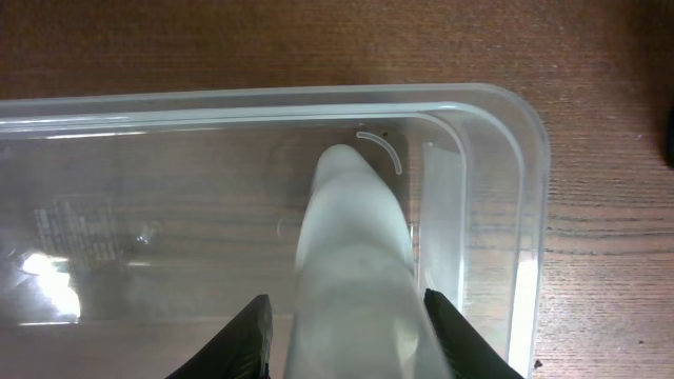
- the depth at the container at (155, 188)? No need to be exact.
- It's roughly 19 cm from the lens.
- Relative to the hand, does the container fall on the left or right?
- Hmm, left.
